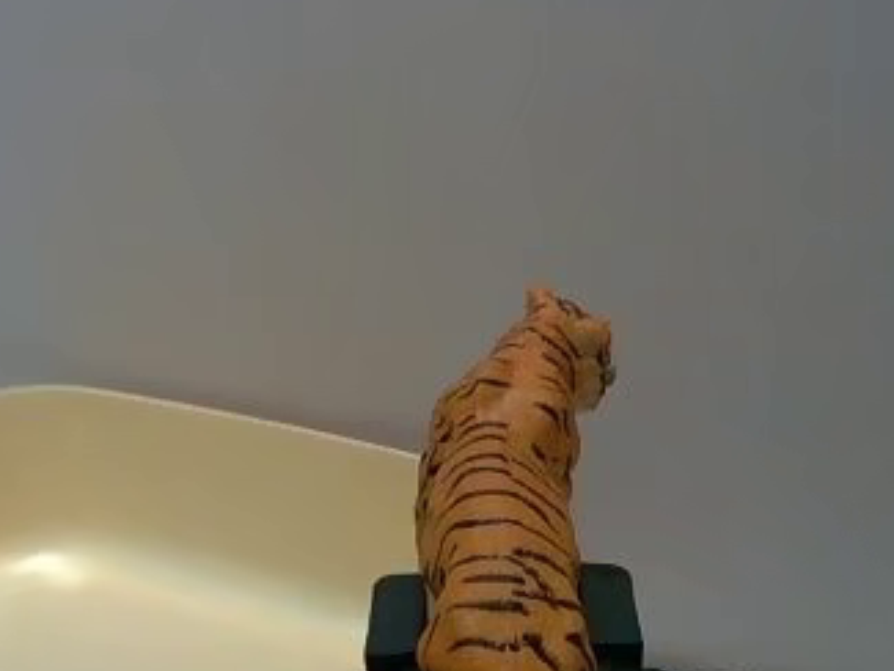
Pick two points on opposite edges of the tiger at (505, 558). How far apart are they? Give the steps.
Actual size ≈ 2.5 cm
Edge pixels: (418, 553), (580, 564)
Apparent size = √((580 − 418)² + (564 − 553)²) = 162 px
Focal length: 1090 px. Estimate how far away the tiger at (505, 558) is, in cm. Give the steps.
Depth = focal length × actual size ÷ apparent size = 1090 × 2.5 ÷ 162 = 16.8 cm
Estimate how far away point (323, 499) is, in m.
0.426
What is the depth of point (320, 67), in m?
0.364
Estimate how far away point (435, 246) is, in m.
0.381
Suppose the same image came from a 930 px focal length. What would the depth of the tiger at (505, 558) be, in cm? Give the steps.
Depth = focal length × actual size ÷ apparent size = 930 × 2.5 ÷ 162 = 14.4 cm
